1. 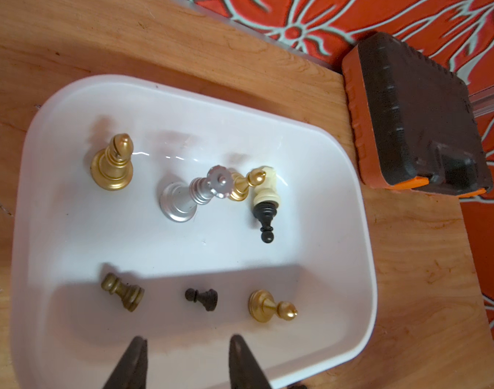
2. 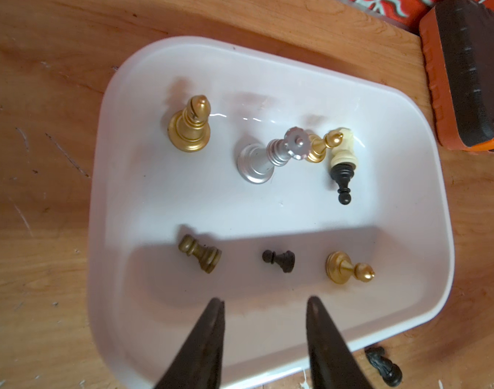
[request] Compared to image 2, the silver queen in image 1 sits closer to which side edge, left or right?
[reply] left
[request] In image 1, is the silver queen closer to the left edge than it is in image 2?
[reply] yes
